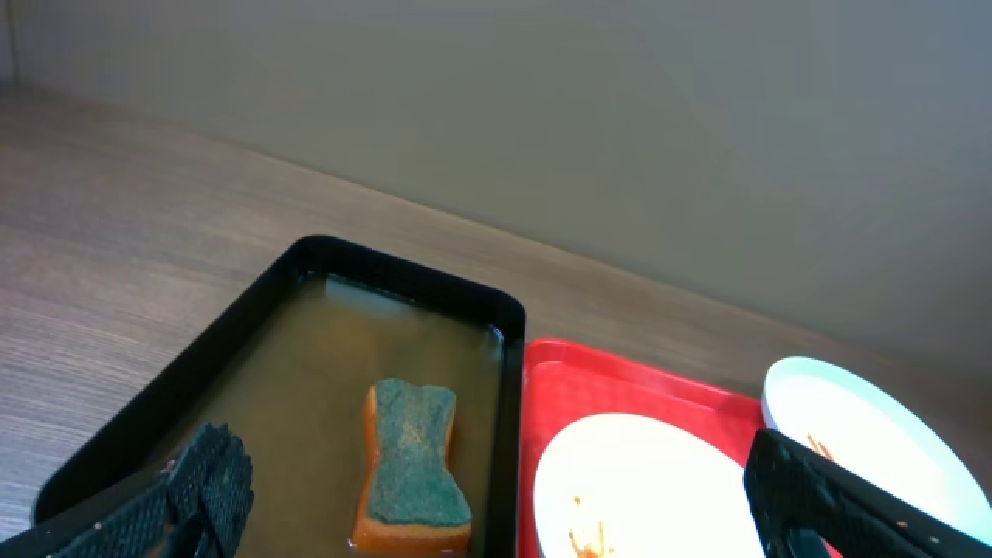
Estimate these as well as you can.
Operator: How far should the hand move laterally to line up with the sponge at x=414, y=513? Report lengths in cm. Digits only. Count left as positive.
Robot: 3.7
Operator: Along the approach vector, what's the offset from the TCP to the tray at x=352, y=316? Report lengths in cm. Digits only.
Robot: 25.4
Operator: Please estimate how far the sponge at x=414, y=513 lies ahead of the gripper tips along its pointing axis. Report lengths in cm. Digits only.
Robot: 8.8
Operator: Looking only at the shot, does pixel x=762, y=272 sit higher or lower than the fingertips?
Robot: higher
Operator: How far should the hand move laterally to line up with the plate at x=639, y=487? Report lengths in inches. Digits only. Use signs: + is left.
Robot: -3.7
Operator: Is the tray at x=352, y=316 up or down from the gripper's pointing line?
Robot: down
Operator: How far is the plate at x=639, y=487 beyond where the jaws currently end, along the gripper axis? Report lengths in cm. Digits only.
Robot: 16.4
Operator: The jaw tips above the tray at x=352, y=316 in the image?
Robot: no
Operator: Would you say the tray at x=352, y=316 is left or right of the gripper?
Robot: left
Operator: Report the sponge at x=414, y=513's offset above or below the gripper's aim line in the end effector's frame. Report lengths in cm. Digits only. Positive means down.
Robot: 12.5
